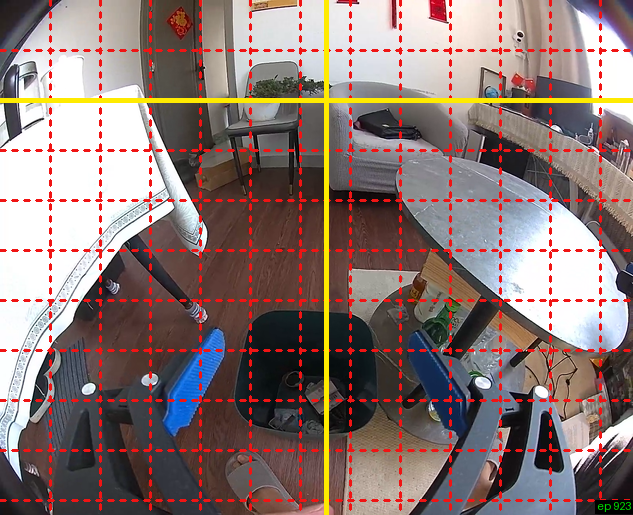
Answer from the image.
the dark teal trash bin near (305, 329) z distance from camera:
0.478m.
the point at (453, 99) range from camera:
1.235m.
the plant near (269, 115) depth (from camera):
1.212m.
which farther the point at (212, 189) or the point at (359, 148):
The point at (212, 189).
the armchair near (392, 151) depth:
1.022m.
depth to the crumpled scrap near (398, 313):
0.611m.
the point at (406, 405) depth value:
0.418m.
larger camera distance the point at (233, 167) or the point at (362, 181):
The point at (233, 167).
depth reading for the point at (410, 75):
1.188m.
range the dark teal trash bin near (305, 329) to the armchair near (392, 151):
0.938m.
